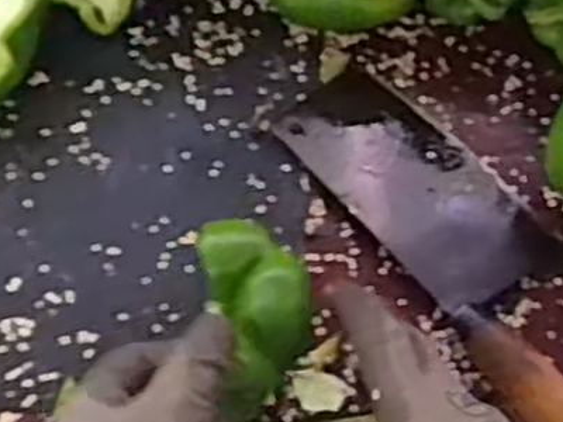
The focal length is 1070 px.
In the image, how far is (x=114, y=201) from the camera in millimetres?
648

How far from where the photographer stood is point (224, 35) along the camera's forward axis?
71.2 centimetres

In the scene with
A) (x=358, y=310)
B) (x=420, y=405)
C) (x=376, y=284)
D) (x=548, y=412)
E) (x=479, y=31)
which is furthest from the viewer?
(x=479, y=31)

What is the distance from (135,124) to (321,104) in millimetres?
117

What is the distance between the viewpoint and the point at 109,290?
62.2cm

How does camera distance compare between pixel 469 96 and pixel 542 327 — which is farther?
pixel 469 96

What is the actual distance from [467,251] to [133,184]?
0.20 meters

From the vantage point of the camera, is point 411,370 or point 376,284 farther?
point 376,284

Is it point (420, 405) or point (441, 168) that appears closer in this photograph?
point (420, 405)

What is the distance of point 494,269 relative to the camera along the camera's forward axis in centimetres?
61.2

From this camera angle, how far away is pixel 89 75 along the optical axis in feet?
2.29

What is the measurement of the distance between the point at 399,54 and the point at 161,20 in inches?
6.26

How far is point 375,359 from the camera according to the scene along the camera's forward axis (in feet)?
1.43

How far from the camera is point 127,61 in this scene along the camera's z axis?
2.307 feet

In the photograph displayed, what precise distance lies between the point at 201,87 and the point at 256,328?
0.25 meters

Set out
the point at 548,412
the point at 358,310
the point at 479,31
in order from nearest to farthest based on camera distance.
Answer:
the point at 358,310 < the point at 548,412 < the point at 479,31

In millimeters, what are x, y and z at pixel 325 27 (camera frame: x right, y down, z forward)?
(28, -117, 684)

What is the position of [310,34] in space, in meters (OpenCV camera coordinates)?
(0.019, -0.115, 0.699)

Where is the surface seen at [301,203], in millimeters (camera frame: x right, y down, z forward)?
(12, -5, 643)

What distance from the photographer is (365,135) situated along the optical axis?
660 mm

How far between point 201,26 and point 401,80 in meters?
0.14

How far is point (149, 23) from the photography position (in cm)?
71.6
